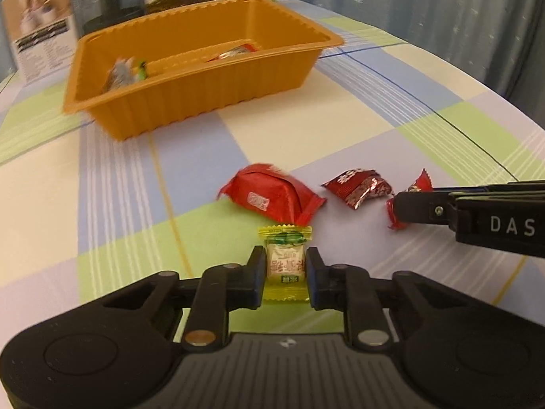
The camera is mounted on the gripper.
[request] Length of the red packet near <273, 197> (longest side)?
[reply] 5.8cm.
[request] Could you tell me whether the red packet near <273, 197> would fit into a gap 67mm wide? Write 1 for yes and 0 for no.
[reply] 1
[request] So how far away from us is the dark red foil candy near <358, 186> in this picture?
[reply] 20.1cm.
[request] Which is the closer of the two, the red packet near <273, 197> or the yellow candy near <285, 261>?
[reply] The yellow candy.
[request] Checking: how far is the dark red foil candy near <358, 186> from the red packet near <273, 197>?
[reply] 6.1cm.
